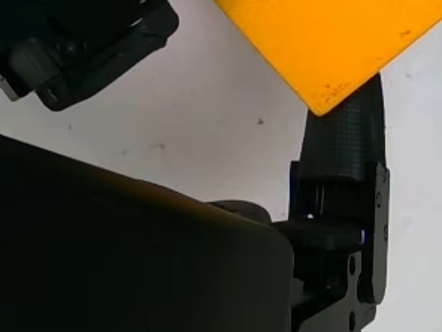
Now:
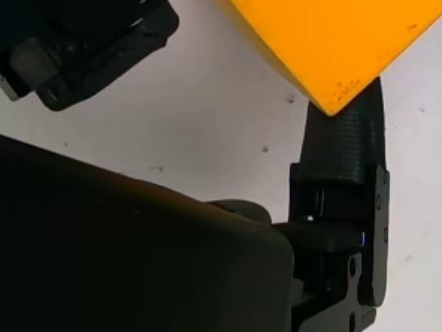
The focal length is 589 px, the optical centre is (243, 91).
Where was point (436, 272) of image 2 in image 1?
[433, 234]
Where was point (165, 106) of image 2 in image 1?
[162, 85]
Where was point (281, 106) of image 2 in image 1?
[273, 79]
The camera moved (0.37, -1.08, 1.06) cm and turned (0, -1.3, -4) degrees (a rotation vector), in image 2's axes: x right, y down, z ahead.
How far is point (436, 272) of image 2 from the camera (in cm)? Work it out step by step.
Match in image 1: (433, 234)
Lens distortion: small
Corrected for the turn = (433, 234) rotated by (0, 1.3, 4) degrees = (437, 249)
Shift in y = 249 - 272 = -23 px
Pixels from centre = 249 - 91 = 158 px
Depth = (focal length * move down - pixels from centre * move ahead) / shift = (589 * (-1.08) - 158 * 1.06) / (-23) = (-636.12 - 167.48) / (-23) = -803.6 / (-23) = 34.9 cm
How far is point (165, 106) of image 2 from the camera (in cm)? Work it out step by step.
Match in image 1: (162, 85)
Lens distortion: small
Corrected for the turn = (162, 85) rotated by (0, 1.3, 4) degrees = (176, 80)
Shift in y = 80 - 106 = -26 px
Pixels from centre = 80 - 91 = -11 px
Depth = (focal length * move down - pixels from centre * move ahead) / shift = (589 * (-1.08) - (-11) * 1.06) / (-26) = (-636.12 - (-11.66)) / (-26) = -624.46 / (-26) = 24.0 cm
